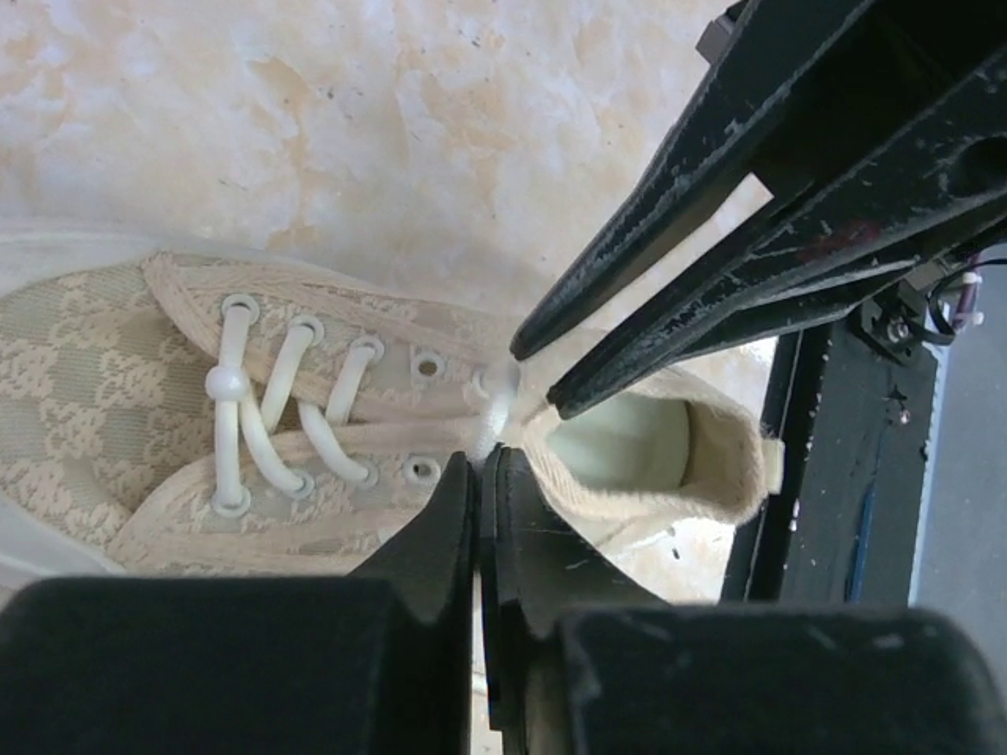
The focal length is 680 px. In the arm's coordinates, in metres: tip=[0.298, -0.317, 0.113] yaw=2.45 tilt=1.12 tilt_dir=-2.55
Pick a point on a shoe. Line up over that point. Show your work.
Shoe: at (65, 360)
Where the gripper would land: (346, 474)
Gap right in the picture: about -0.084 m
Gap up in the picture: about 0.023 m
Picture right, in the arm's axes = (cos(yaw), sin(yaw)) = (cos(2.45), sin(2.45)) = (-0.770, 0.638)
Picture up, in the arm's axes = (-sin(yaw), cos(yaw)) = (-0.638, -0.770)
Move = gap right * picture right + gap up * picture up = -0.084 * (-0.770, 0.638) + 0.023 * (-0.638, -0.770) = (0.050, -0.071) m
Goal = tip + move = (0.298, -0.317) + (0.050, -0.071) = (0.348, -0.388) m
Length of the move = sqrt(0.050^2 + (-0.071)^2) = 0.087 m
Lined up already (within 0.02 m)? 0.087 >= 0.02, so no
